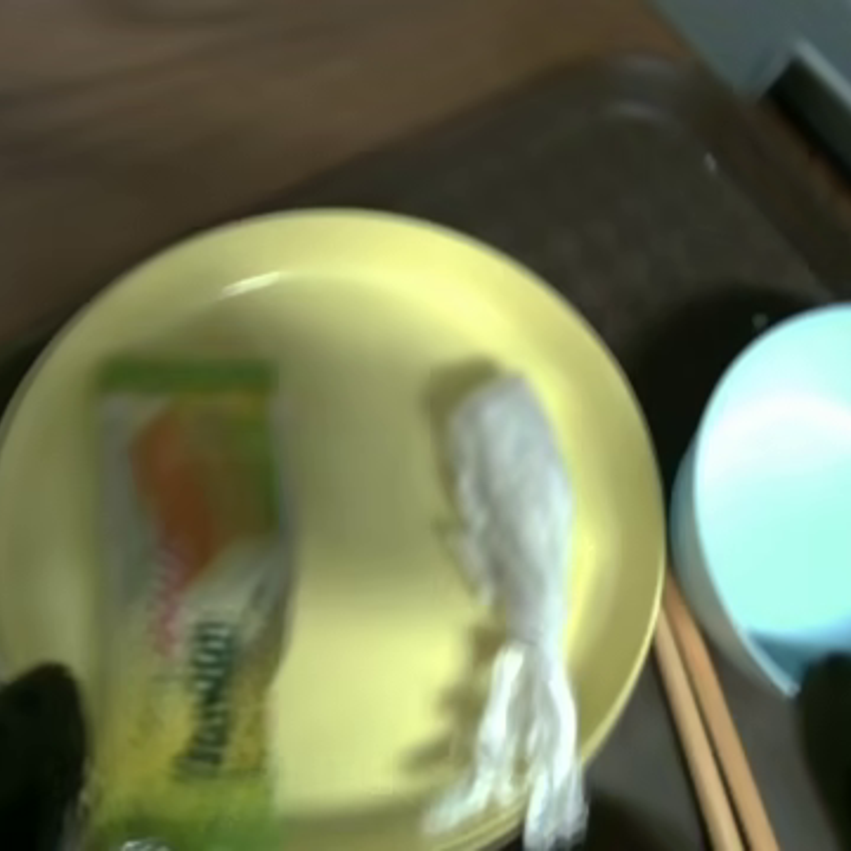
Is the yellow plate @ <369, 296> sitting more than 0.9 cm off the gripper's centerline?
Yes.
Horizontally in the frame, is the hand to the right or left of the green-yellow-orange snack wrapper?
Right.
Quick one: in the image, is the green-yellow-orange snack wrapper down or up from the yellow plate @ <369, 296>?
Down.
